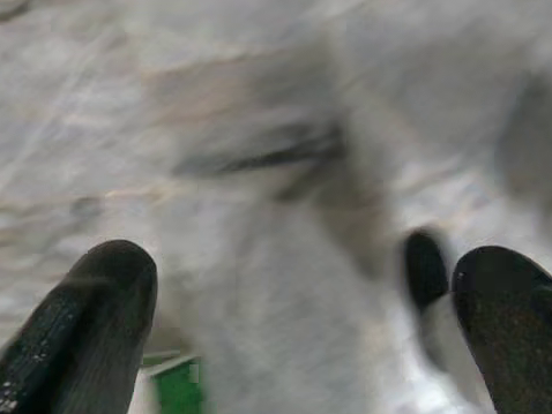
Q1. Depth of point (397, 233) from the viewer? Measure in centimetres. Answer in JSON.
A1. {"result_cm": 64.0}

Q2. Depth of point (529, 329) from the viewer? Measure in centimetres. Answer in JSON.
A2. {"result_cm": 7.3}

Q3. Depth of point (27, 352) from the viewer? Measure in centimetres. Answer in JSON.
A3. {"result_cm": 5.9}

